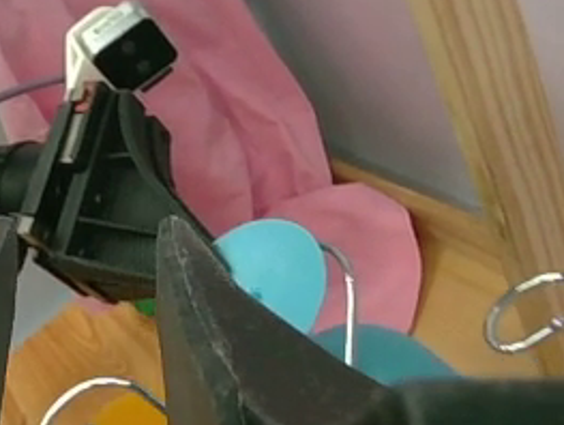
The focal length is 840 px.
The distance from the camera to point [329, 389] comes out to 8.0 cm.
Depth-wise, point [209, 209] exceeds point [318, 301] by 48.3 cm.
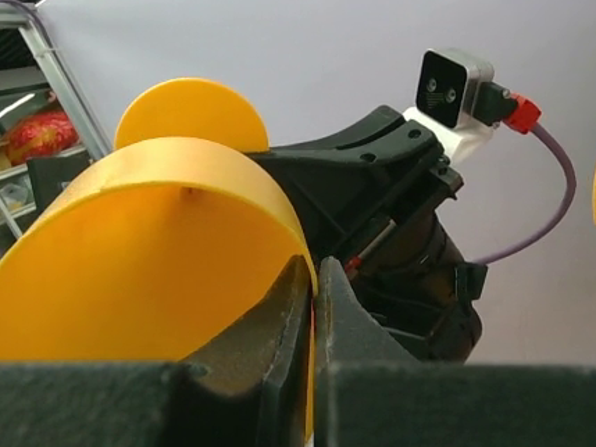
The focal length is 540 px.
The distance from the camera to point [203, 154] comes out to 15.5 cm.
Depth-wise, point [32, 172] exceeds point [388, 14] by 11.3 cm.
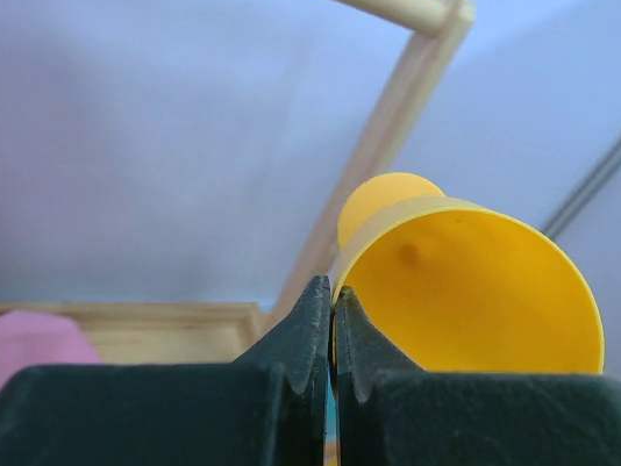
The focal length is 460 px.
The distance from the camera to point [489, 150] comes out to 74.5 cm.
Depth-wise, point [291, 239] exceeds point [434, 78] by 37.5 cm.
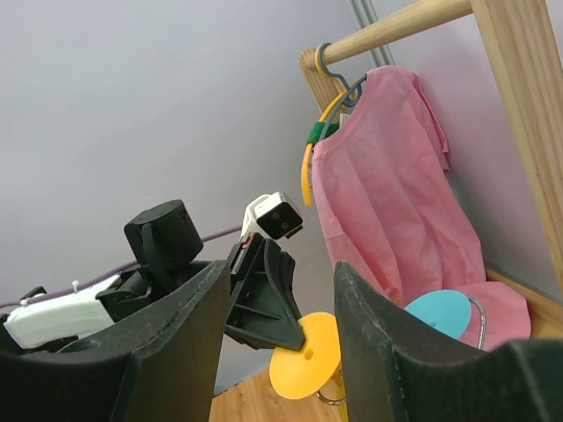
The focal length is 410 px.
The distance from the camera to point [358, 97] comes out to 71.0 cm.
Depth-wise, point [262, 366] exceeds point [148, 311] by 93.2 cm.
